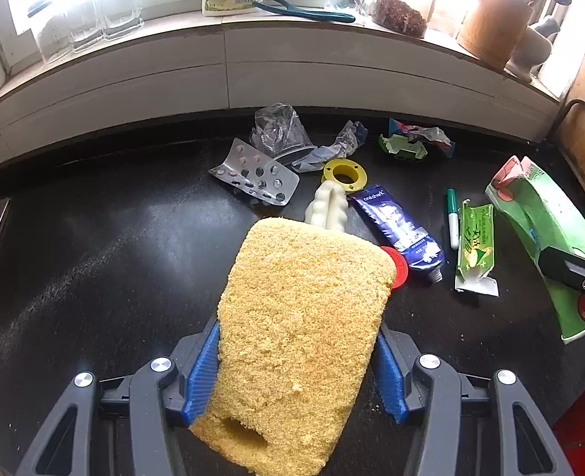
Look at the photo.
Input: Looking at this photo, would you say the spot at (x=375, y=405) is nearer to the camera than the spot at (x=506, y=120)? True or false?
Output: true
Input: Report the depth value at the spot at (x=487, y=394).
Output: 5.8 cm
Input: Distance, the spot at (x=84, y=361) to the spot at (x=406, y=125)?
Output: 54.3 cm
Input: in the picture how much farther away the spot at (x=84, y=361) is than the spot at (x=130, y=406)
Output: 15.9 cm
